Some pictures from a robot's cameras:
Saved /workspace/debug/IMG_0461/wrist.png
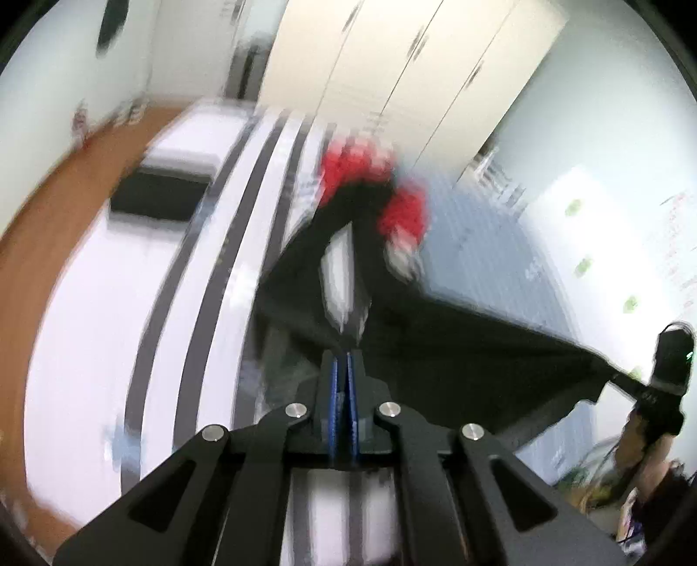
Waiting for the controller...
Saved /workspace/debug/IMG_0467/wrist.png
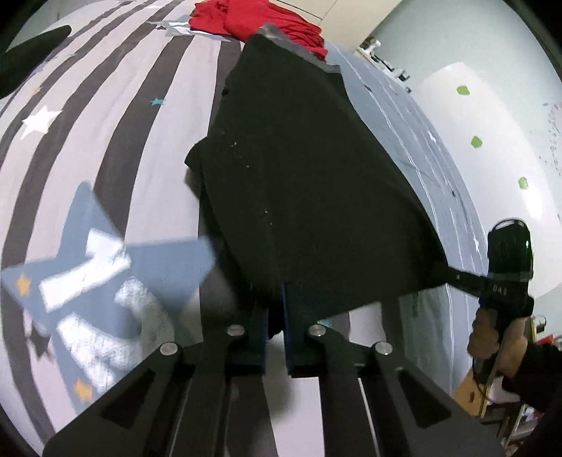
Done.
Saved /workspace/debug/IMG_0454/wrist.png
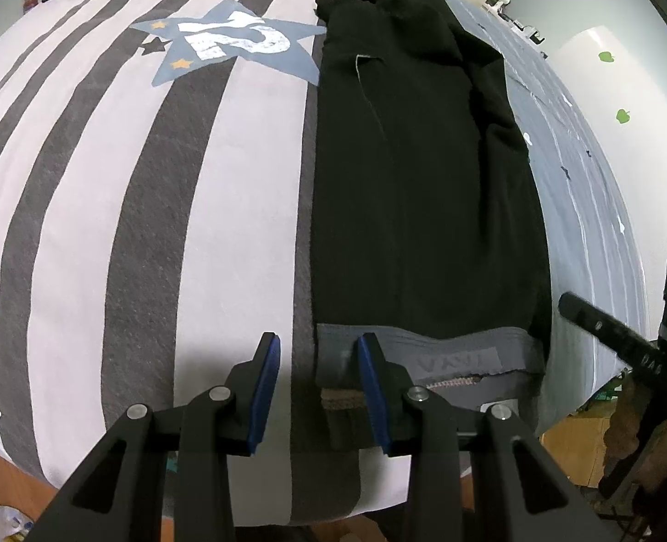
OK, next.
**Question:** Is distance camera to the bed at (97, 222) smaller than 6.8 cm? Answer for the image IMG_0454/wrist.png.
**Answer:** no

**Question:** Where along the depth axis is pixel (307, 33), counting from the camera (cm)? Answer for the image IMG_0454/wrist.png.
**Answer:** about 19 cm

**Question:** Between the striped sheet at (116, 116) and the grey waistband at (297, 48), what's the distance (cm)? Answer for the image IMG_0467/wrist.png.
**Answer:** about 34 cm

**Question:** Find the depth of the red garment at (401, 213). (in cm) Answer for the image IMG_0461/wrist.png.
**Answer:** about 76 cm

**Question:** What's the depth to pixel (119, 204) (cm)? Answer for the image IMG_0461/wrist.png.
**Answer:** about 46 cm

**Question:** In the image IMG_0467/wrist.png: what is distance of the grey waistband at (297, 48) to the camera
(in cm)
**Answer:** about 30 cm

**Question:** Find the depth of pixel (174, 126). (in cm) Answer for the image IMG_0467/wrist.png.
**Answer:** about 18 cm

